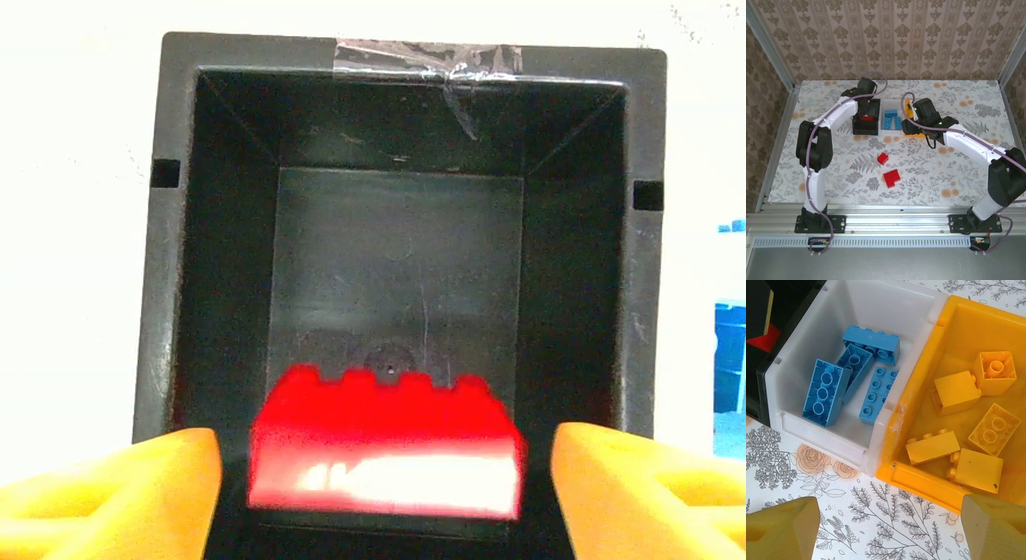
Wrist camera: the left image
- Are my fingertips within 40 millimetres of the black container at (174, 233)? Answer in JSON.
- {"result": false}
